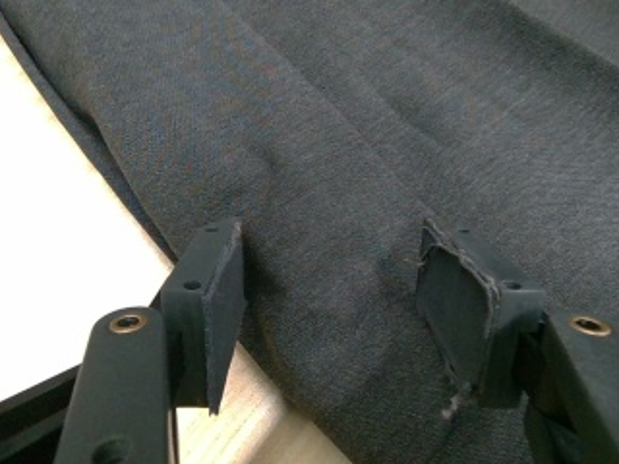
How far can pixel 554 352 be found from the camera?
0.220 feet

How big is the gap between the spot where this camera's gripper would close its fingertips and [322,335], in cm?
2.0

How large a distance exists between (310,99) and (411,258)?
0.238 feet

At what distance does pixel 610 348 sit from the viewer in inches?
2.55

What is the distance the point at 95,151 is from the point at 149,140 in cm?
1.7

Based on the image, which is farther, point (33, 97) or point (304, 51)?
point (304, 51)

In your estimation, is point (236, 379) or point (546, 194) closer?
point (236, 379)

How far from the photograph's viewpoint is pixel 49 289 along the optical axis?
0.113 meters

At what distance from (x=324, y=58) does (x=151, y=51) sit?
6.9cm

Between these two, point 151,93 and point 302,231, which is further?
point 151,93

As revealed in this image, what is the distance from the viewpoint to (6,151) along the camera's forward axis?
129 mm

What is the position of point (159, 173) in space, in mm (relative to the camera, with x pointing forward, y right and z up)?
(131, -47, 19)

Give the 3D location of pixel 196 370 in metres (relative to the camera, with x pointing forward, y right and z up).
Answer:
(0.076, -0.021, -0.025)

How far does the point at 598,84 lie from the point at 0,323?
9.24 inches

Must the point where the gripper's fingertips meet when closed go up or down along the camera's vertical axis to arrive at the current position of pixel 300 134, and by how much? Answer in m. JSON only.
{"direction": "up", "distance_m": 0.041}

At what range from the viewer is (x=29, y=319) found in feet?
0.357

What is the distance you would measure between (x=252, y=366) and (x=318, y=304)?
0.023 m

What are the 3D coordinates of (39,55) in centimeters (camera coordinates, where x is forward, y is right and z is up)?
(15.4, -10.2, 6.7)

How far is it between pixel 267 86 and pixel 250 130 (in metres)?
0.025

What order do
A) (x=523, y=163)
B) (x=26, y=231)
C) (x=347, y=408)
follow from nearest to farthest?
1. (x=347, y=408)
2. (x=26, y=231)
3. (x=523, y=163)

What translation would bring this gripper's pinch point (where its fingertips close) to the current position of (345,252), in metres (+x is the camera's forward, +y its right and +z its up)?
(0.006, 0.004, 0.002)

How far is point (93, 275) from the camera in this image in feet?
0.384

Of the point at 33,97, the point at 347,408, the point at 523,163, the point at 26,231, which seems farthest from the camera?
the point at 523,163

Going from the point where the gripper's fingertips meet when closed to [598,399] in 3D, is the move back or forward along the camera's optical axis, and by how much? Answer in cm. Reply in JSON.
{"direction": "back", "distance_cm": 5.8}

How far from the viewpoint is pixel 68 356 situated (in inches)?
4.19

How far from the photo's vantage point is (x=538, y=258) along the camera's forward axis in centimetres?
13.9

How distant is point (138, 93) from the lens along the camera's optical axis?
5.92 inches
